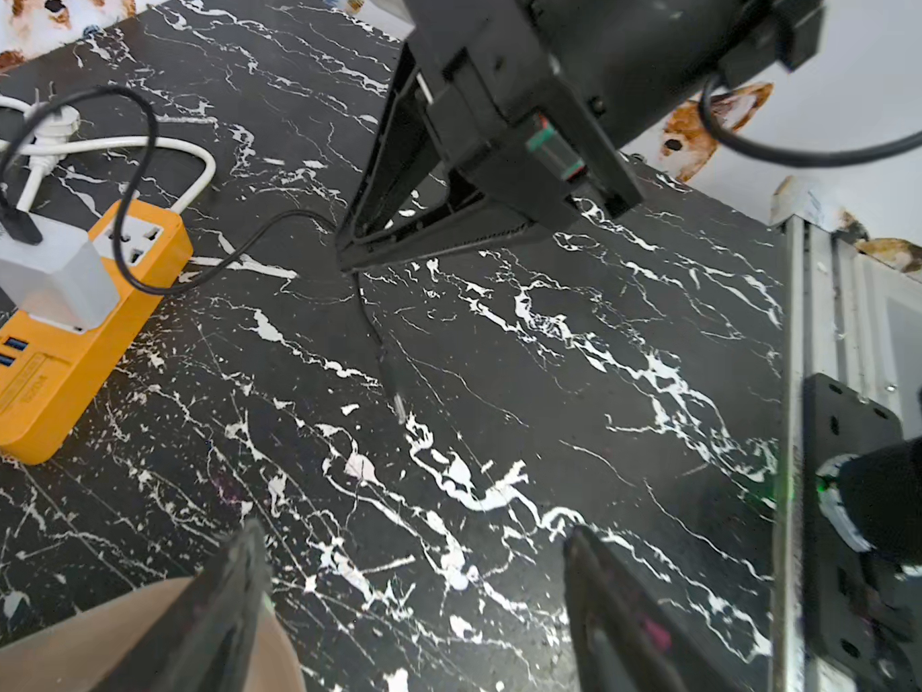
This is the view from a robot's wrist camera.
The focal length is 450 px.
If you convert top-origin pixel y to y-up coordinates using y' = height - y, which has the larger y', the white charger block located at column 52, row 276 or the orange power strip?
[A] the white charger block
[B] the orange power strip
-> A
Which word, right or left, makes 'the orange power strip is not to the ___ of the gripper' true from the camera's view?
[A] right
[B] left
-> A
If the photo were flipped upside down, which of the white charger block located at column 52, row 276 or the orange power strip would end up nearer the bottom edge?
[A] the orange power strip
[B] the white charger block
-> B
